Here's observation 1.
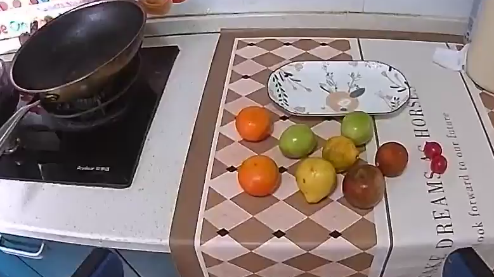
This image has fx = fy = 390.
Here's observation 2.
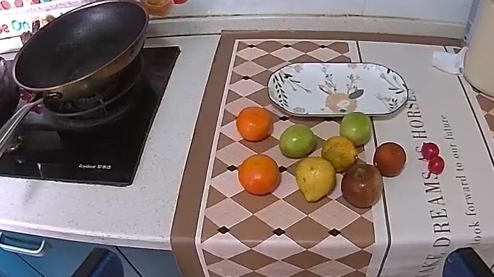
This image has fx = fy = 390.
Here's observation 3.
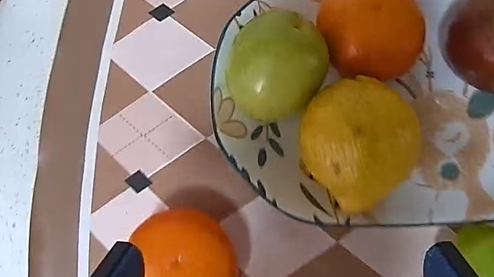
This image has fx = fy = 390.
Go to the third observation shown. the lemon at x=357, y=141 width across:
5.8 cm
